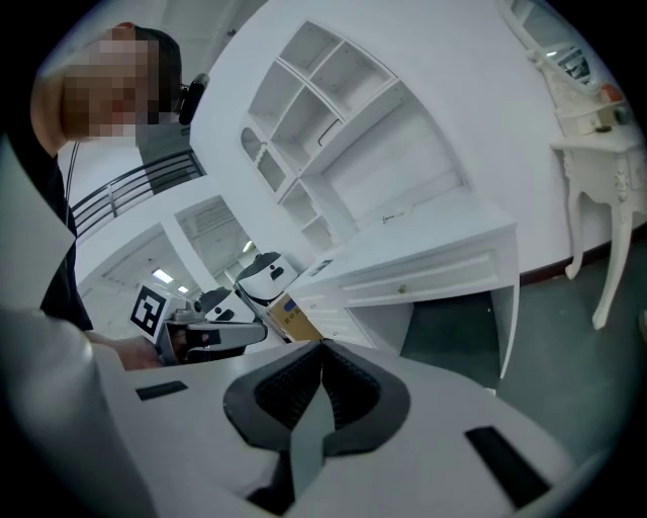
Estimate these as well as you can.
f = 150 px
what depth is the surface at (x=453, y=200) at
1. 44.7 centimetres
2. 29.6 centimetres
1

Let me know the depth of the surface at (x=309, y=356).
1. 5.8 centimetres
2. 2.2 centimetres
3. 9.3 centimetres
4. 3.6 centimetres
3

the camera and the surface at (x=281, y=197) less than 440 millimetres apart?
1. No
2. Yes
1

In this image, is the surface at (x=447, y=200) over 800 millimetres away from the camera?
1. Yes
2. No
2

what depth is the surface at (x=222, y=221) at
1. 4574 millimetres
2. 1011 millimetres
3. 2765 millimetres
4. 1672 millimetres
3

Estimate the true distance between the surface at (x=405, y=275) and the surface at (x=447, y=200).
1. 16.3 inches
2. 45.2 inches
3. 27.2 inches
1

